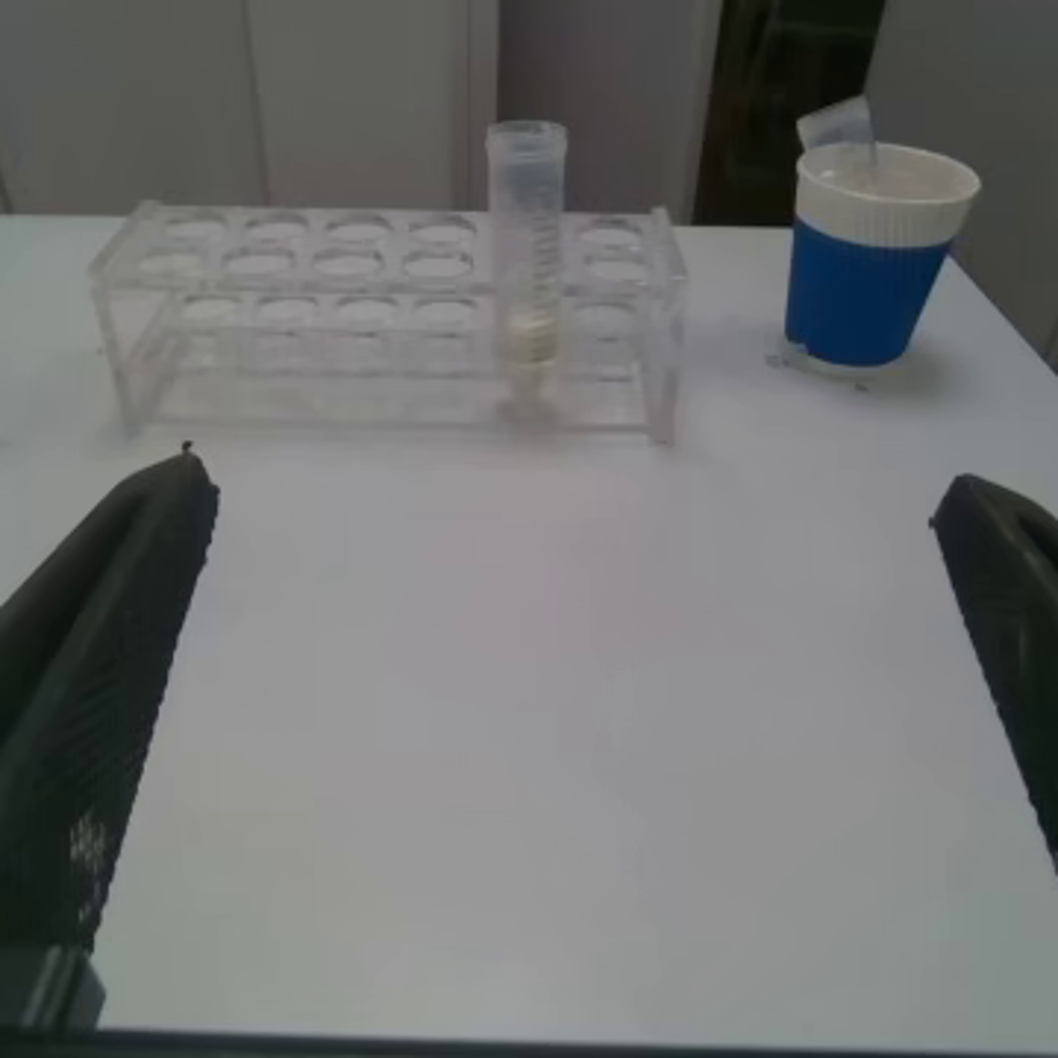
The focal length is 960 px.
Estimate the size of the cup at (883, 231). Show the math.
Physical span ≈ 10.4 cm
Endpoints: (869, 372), (892, 144)
Span in pixels = √((892 − 869)² + (372 − 144)²) = 229 px
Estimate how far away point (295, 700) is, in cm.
30.1
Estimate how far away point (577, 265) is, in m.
0.411
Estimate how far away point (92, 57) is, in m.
1.265
